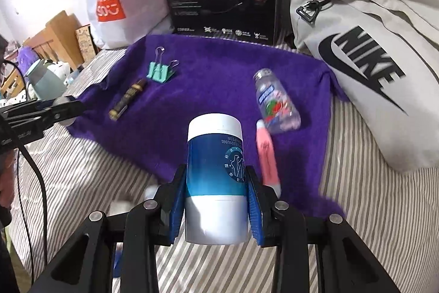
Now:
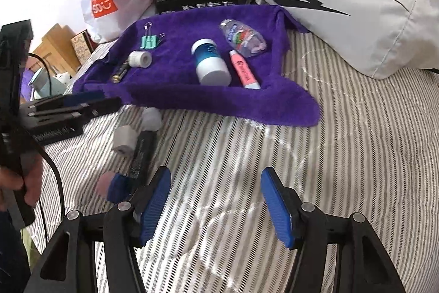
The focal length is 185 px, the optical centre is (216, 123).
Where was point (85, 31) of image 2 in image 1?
[90, 28]
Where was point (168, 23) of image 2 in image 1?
[185, 50]
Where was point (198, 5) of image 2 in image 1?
[223, 30]
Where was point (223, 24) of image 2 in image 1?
[258, 76]
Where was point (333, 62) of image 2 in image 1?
[368, 151]
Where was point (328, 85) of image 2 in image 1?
[358, 184]
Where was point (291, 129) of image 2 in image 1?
hidden
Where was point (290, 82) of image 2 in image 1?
[328, 202]
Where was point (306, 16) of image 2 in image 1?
[356, 90]
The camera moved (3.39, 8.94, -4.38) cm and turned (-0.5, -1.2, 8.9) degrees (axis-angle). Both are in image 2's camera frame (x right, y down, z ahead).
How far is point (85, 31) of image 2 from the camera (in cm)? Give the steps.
Match in image 1: (90, 28)
Lens distortion: too large to triangulate
Depth ~ 60.3 cm
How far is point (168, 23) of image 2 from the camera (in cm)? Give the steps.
Match in image 1: (185, 50)
Lens distortion: too large to triangulate
Depth ~ 33.8 cm
